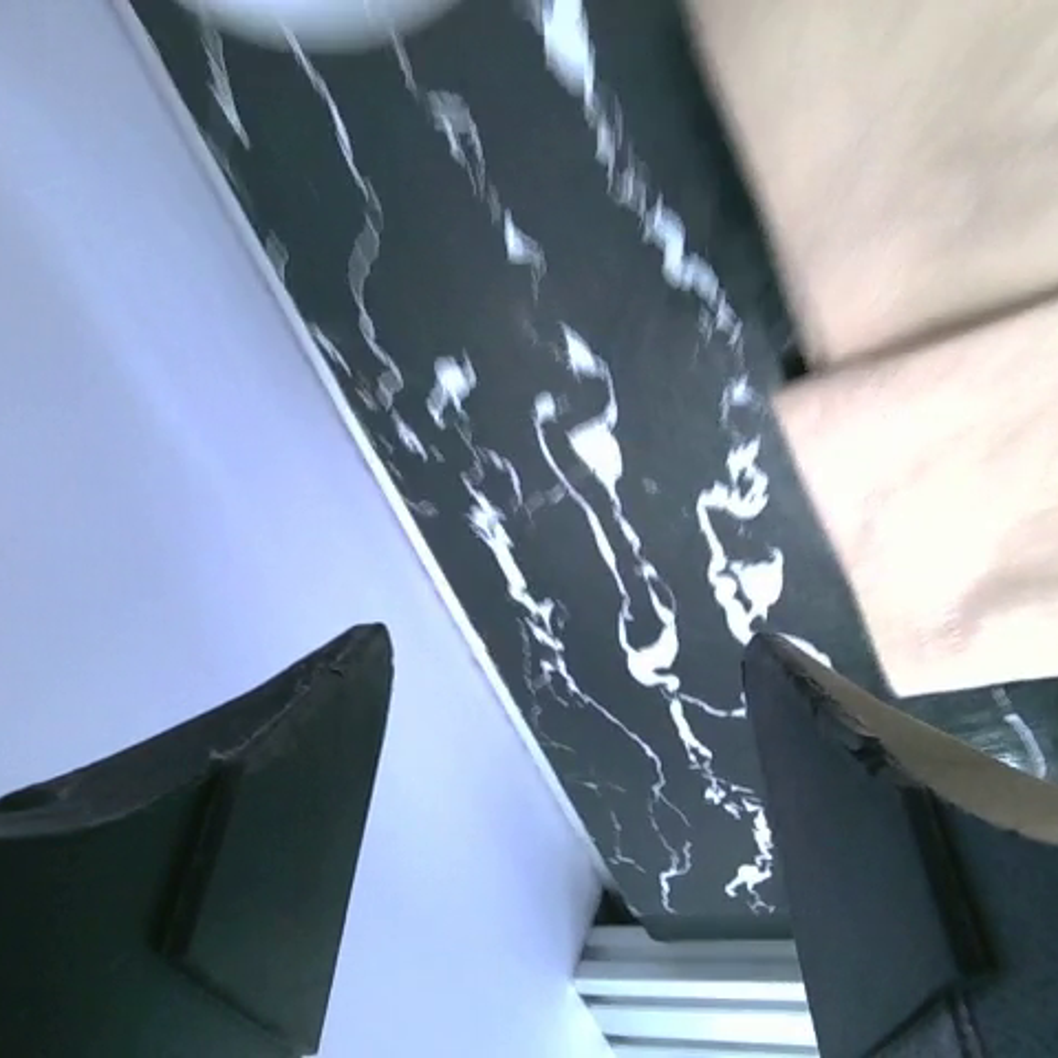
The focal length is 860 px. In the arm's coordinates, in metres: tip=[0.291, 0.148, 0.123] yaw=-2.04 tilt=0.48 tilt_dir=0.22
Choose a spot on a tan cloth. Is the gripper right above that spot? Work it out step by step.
Tan cloth: pixel (1019, 197)
Going straight down, the gripper lands at: (694, 430)
Gap right in the image ~ 0.068 m
Gap up in the image ~ 0.065 m
Image right, in the arm's axes = (cos(yaw), sin(yaw)) = (cos(-2.04), sin(-2.04)) = (-0.452, -0.892)
Image up, in the arm's axes = (-sin(yaw), cos(yaw)) = (0.892, -0.452)
Move = gap right * image right + gap up * image up = 0.068 * (-0.452, -0.892) + 0.065 * (0.892, -0.452) = (0.027, -0.090) m
Goal = tip + move = (0.291, 0.148) + (0.027, -0.090) = (0.318, 0.058) m
Distance to move = sqrt(0.027**2 + (-0.090)**2) = 0.094 m
Lined up (within 0.02 m)? 0.094 >= 0.02, so no
